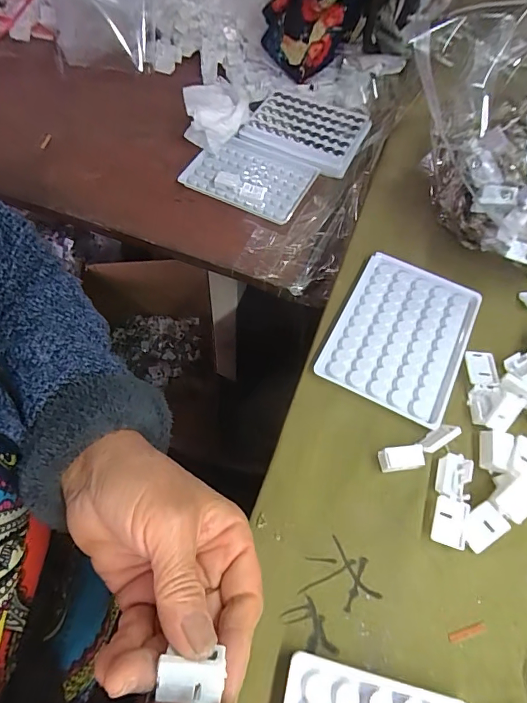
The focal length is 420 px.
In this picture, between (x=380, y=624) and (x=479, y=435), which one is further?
(x=479, y=435)

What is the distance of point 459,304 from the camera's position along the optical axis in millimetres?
339

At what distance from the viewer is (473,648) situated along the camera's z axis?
0.236 m

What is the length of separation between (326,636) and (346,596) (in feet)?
0.076

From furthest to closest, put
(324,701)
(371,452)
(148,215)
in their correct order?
(148,215), (371,452), (324,701)

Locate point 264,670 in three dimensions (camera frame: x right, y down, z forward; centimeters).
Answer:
(0.1, 17.1, 22.8)

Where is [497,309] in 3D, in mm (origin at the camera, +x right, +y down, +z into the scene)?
(197, -36, 357)

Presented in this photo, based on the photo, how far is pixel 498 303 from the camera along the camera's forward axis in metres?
0.357

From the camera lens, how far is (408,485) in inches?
10.76

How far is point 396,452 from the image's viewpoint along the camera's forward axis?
268 millimetres

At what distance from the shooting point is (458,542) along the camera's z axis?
0.833 ft

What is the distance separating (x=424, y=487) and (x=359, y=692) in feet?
0.382

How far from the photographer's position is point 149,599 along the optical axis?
0.213m

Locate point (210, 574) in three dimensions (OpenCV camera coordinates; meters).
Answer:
(-0.027, 0.114, 0.216)

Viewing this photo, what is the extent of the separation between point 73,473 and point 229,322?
422mm

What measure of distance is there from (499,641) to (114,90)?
2.142 ft

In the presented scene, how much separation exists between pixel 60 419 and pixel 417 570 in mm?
222

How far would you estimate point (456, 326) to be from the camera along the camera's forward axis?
0.329 metres

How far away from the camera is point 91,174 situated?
1.490 ft

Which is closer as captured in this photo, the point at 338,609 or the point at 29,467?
the point at 29,467

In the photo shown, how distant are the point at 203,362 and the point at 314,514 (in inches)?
33.28

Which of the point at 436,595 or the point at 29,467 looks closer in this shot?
the point at 29,467

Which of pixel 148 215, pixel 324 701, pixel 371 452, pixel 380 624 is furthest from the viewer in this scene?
pixel 148 215
